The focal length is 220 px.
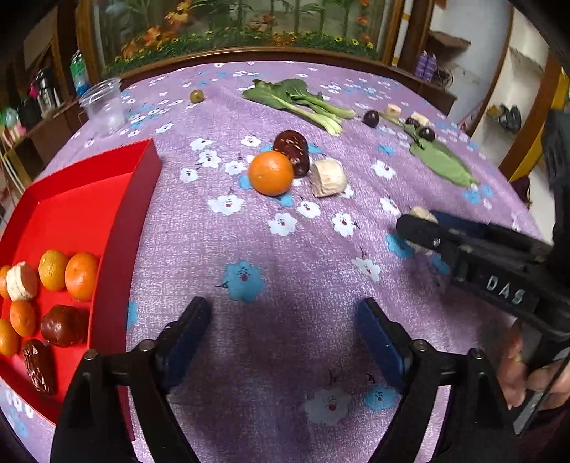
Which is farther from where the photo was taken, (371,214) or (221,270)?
(371,214)

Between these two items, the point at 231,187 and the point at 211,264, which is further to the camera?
the point at 231,187

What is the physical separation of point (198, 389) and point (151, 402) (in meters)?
0.060

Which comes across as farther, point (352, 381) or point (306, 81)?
point (306, 81)

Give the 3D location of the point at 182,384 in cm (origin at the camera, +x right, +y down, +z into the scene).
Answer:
(-5.5, 7.8, 9.0)

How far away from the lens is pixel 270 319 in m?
0.117

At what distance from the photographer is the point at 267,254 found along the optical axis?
139mm

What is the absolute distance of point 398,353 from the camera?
66mm

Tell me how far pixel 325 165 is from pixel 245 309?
4.55 inches

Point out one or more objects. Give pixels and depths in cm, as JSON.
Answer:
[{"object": "red rectangular tray", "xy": [118, 221], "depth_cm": 11.0}, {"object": "purple flowered cloth", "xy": [270, 249], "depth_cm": 14.2}]

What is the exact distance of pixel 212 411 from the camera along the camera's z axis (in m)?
0.084

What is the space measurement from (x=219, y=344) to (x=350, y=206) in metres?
0.137

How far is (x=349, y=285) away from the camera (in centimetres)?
13.1

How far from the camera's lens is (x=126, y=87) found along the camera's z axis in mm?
770

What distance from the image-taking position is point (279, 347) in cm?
10.8

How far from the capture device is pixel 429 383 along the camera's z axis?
0.155 feet

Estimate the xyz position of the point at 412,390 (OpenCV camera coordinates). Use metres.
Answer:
(0.039, 0.046, 0.047)

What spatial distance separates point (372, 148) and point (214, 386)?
0.880 feet
